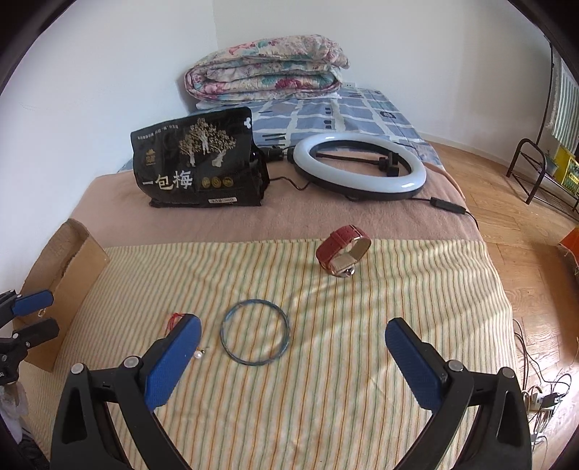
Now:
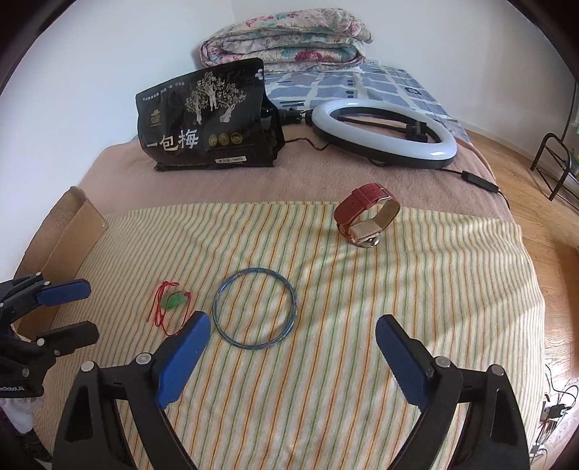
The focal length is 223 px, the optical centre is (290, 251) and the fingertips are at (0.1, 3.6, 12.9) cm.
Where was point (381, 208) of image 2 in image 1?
[355, 244]
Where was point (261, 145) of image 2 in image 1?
[250, 187]
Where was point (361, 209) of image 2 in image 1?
[338, 249]
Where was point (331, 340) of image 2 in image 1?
[319, 353]
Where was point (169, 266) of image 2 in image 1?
[177, 299]
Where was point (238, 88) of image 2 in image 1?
[228, 134]
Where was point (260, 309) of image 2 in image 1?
[260, 332]
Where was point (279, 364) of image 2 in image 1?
[280, 375]
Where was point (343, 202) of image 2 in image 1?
[323, 243]
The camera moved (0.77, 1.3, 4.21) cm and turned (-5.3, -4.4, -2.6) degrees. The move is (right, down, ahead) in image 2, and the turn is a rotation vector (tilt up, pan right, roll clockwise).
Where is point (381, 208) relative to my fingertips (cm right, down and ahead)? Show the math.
Match in image 1: (355, 244)
Lens distortion: too large to triangulate
Estimated depth ≈ 20.0 cm
Right of the camera ≈ 8.7 cm
Down from the camera ≈ -4.1 cm
Offset = (right, down, depth) - fingertips = (8.7, -4.1, 20.0) - (0.1, 3.6, 12.9) = (8.6, -7.7, 7.1) cm
Would closing now pinch that exact spot? no
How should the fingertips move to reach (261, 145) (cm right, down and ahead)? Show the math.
Match in image 1: (250, 187)
Lens distortion: too large to triangulate
Estimated depth ≈ 25.5 cm
Right of the camera ≈ -3.7 cm
Down from the camera ≈ -13.3 cm
Offset = (right, down, depth) - fingertips = (-3.7, -13.3, 25.5) - (0.1, 3.6, 12.9) = (-3.8, -16.9, 12.6) cm
Would closing now pinch that exact spot? no
